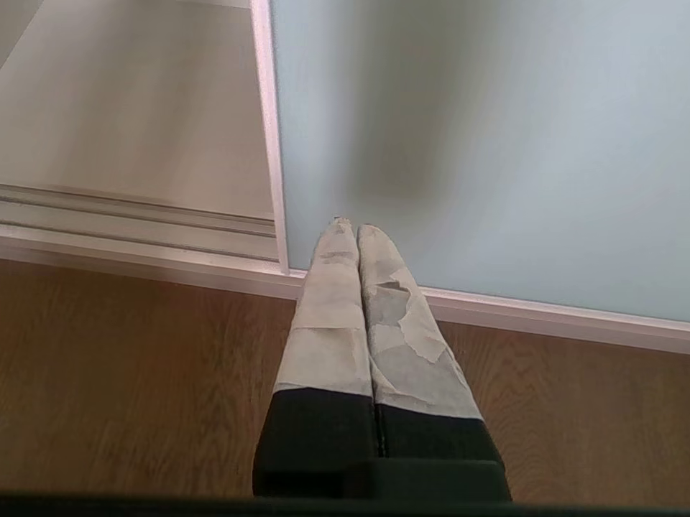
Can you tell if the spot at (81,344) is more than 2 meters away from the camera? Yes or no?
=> No
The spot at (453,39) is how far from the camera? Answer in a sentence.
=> The depth is 0.32 meters.
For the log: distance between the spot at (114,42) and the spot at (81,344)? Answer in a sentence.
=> It's about 0.60 meters.
